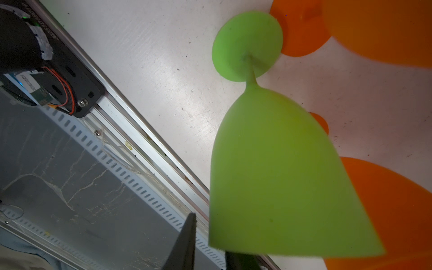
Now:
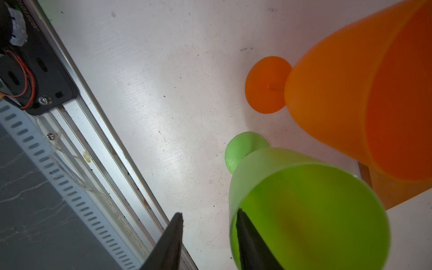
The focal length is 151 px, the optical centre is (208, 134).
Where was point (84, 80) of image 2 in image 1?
[105, 75]
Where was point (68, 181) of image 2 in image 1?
[121, 167]
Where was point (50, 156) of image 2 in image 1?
[102, 149]
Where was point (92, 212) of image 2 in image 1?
[146, 191]
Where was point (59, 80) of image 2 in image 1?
[86, 81]
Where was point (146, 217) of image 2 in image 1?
[190, 190]
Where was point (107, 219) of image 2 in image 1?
[158, 195]
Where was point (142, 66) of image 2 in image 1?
[149, 43]
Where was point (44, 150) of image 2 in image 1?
[97, 145]
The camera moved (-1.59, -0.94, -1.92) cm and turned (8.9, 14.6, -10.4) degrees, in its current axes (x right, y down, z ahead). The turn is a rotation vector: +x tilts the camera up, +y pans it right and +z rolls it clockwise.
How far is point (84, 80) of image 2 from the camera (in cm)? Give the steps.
In image 1: (105, 75)
Lens distortion: small
With the camera's turn undone = (105, 75) rotated by (-8.9, -14.6, 10.4) degrees = (59, 67)
Shift in x = 59 − 84 = -25 px
Pixels from centre = 59 − 208 = -149 px
Depth = (focal length × move right − pixels from centre × move ahead) / shift = (151 × (-1.59) − (-149) × (-1.92)) / (-25) = (-240.09 − 286.08) / (-25) = -526.17 / (-25) = 21.0 cm
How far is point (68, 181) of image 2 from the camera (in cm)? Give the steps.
In image 1: (121, 167)
Lens distortion: small
With the camera's turn undone = (121, 167) rotated by (-8.9, -14.6, 10.4) degrees = (45, 178)
Shift in x = 45 − 68 = -23 px
Pixels from centre = 45 − 208 = -163 px
Depth = (focal length × move right − pixels from centre × move ahead) / shift = (151 × (-1.59) − (-163) × (-1.92)) / (-23) = (-240.09 − 312.96) / (-23) = -553.05 / (-23) = 24.0 cm
